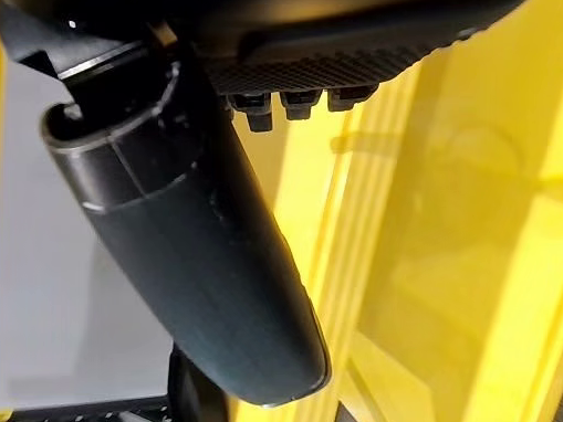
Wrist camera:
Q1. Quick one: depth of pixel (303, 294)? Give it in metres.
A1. 0.095

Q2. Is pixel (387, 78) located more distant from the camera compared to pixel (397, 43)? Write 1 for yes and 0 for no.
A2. 1

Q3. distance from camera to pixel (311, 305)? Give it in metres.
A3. 0.102

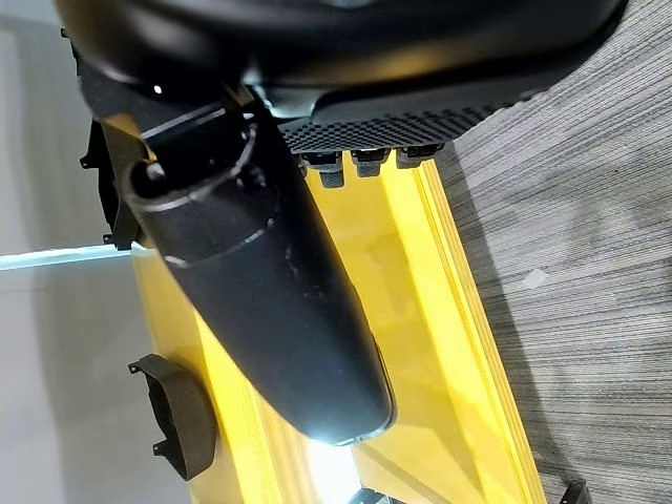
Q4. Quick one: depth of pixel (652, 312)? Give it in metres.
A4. 0.538

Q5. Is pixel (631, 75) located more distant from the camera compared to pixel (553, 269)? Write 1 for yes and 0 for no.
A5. 0

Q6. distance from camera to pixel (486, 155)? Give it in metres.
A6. 0.710

